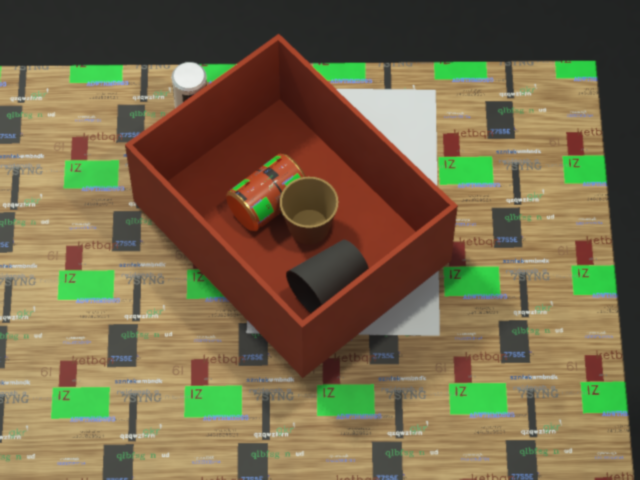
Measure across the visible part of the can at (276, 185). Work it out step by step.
Actual size ≈ 12.4 cm
Edges: (235, 216), (300, 168)
Size in pixels = √((300 - 235)² + (216 - 168)²) = 81 px
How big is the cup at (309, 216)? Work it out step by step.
Actual size ≈ 10.0 cm
Edges: (309, 177), (309, 243)
Size in pixels = 243 - 177 = 66 px
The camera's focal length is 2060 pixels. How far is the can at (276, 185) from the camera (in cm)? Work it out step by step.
Distance = focal length · actual size / size in pixels = 2060 · 12.4 / 81 = 315.4 cm
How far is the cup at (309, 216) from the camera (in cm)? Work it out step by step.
Distance = focal length · actual size / size in pixels = 2060 · 10.0 / 66 = 312.1 cm
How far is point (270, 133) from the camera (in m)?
3.254
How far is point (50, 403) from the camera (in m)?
3.033
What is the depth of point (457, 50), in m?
4.340
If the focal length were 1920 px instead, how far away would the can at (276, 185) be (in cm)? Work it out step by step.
Distance = focal length · actual size / size in pixels = 1920 · 12.4 / 81 = 293.9 cm
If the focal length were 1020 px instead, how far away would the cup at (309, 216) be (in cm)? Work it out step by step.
Distance = focal length · actual size / size in pixels = 1020 · 10.0 / 66 = 154.5 cm
